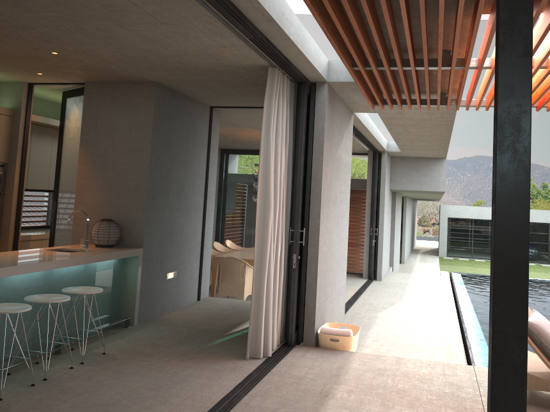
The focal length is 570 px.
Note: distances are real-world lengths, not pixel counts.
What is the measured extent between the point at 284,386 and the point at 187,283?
11.6 feet

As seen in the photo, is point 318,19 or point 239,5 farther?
point 239,5

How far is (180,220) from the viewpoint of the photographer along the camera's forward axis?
7.89 meters

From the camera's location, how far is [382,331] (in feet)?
28.6

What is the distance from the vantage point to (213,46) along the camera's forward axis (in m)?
5.14

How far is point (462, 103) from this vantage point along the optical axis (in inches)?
257

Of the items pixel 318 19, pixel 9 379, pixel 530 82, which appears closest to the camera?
pixel 530 82

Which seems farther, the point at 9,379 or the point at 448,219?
the point at 448,219

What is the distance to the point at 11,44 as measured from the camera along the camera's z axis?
550cm

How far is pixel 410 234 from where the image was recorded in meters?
30.9

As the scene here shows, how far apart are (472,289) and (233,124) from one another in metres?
7.31

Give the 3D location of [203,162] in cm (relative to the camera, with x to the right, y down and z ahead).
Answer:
(-107, -66, 853)

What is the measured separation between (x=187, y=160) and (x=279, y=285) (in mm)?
2633

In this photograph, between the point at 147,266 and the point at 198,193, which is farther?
the point at 198,193

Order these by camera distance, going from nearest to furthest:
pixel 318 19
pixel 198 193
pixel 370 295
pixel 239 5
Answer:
pixel 318 19 < pixel 239 5 < pixel 198 193 < pixel 370 295

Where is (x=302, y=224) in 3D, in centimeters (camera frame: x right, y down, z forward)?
(31, 21, 651)

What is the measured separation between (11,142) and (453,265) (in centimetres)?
2203

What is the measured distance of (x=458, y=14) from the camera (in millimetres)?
3312

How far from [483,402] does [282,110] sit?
3.35m

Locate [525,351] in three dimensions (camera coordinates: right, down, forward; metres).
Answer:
(0.91, 0.53, 2.08)

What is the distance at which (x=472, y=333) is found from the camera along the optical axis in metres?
8.86

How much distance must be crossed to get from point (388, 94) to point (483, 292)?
8.57 metres

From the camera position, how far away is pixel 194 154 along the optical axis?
818 centimetres
